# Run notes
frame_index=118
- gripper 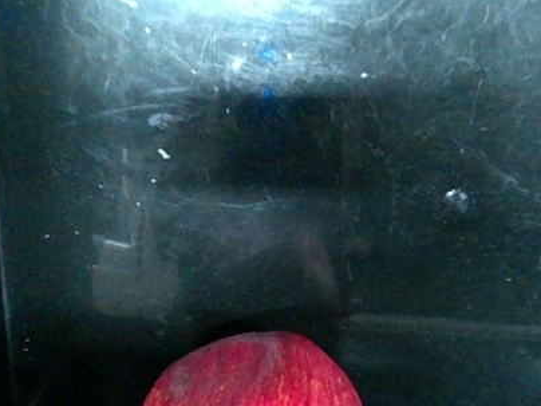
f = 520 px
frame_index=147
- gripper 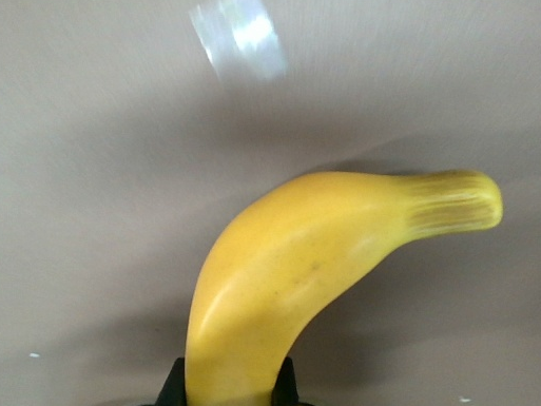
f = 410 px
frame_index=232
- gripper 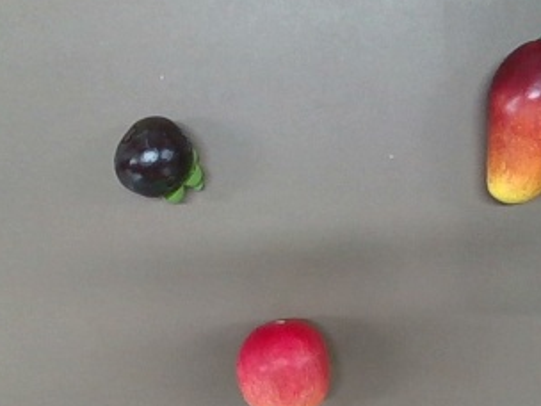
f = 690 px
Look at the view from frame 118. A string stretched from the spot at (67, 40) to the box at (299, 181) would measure 0.08 m.
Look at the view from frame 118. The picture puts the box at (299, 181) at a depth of 0.17 m.
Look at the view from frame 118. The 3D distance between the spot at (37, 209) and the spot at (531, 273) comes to 0.17 m.
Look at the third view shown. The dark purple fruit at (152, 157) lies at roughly 0.52 m from the camera.
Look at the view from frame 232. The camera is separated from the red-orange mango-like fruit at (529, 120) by 0.49 m.
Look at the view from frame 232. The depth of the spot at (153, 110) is 0.56 m.
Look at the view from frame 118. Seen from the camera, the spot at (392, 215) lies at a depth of 0.17 m.
